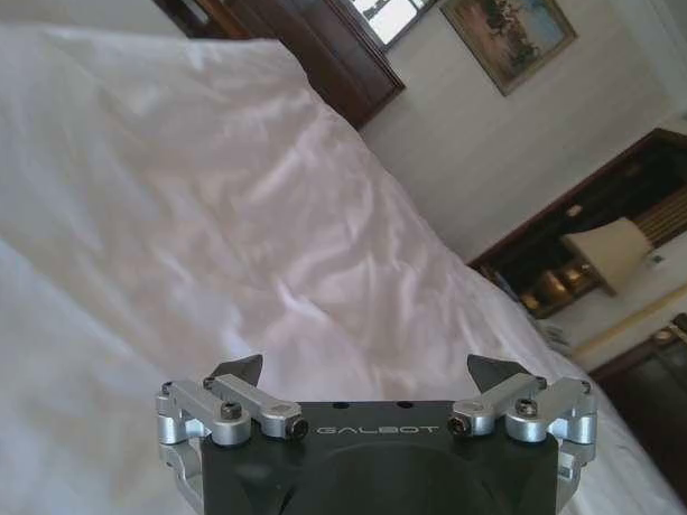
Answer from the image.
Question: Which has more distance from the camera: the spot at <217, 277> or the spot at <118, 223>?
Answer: spot at <217, 277>

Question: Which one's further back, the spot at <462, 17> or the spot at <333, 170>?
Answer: spot at <462, 17>

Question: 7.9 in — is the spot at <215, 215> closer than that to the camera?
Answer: No.

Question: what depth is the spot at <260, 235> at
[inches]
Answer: 20.6

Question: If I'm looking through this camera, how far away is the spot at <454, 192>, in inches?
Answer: 142.8

